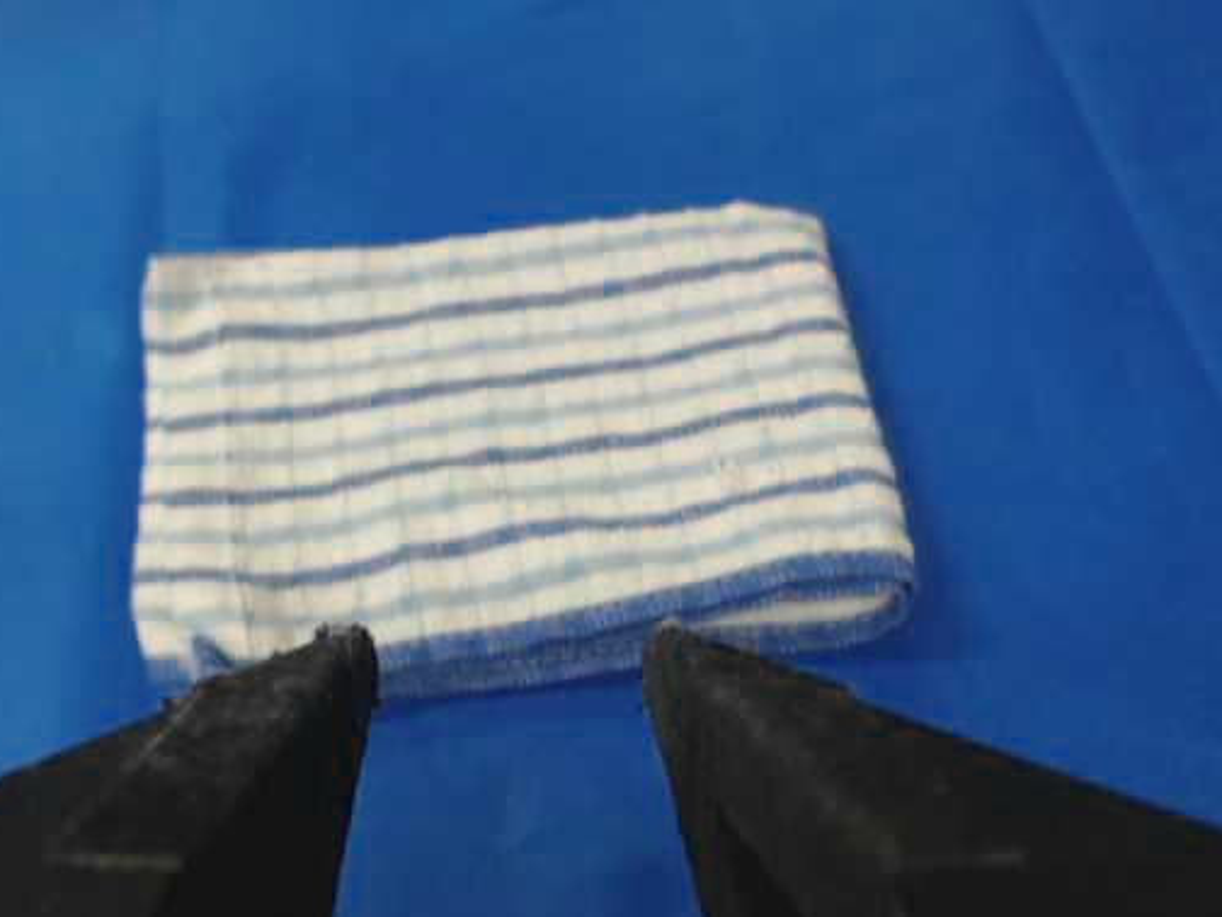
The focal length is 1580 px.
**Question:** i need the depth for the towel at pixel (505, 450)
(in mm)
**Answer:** 397 millimetres

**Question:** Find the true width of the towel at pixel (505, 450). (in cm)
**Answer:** 18 centimetres

